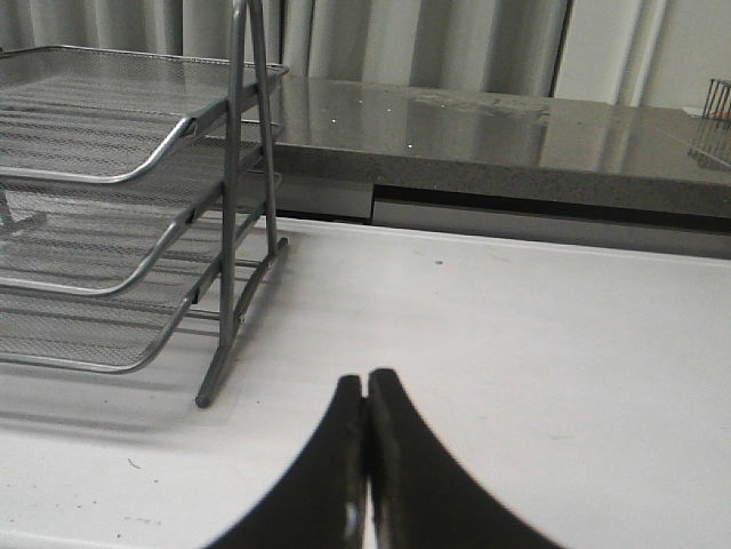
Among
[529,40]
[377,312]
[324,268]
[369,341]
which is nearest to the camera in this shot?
[369,341]

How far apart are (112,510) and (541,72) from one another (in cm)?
112.0

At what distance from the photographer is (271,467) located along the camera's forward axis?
1.137 ft

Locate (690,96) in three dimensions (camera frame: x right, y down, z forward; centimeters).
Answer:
(66.7, -33.4, 115.3)

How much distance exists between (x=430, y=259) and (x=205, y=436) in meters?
0.34

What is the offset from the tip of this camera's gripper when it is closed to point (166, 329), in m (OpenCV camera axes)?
(-0.128, 0.012, 0.243)

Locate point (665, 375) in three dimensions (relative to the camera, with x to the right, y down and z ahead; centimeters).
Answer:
(24.8, 9.4, 46.5)

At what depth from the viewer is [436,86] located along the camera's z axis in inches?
49.52

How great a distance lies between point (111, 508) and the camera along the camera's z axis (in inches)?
12.28

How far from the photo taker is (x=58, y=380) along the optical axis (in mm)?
403

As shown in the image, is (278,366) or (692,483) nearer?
(692,483)

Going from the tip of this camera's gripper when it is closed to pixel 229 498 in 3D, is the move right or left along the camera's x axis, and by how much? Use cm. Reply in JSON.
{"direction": "left", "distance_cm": 7.9}

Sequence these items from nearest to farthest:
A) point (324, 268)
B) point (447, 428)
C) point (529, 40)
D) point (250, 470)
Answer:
1. point (250, 470)
2. point (447, 428)
3. point (324, 268)
4. point (529, 40)

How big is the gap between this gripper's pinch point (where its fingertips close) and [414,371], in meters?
0.33

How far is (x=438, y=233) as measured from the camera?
69.9 centimetres

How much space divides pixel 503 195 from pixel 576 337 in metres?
0.22

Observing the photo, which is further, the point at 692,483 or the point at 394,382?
the point at 692,483

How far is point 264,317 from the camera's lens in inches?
19.61

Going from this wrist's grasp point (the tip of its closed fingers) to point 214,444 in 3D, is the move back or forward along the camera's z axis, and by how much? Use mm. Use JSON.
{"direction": "forward", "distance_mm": 243}

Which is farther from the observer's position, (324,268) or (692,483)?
(324,268)

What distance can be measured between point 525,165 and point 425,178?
0.12 m

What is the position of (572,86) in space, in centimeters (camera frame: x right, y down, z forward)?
(43.5, -36.0, 116.8)

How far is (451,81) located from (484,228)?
0.64 m

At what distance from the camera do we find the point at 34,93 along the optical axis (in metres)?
0.52

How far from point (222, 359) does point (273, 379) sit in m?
0.04

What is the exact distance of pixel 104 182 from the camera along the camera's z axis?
0.31m

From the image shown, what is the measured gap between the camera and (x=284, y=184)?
697mm
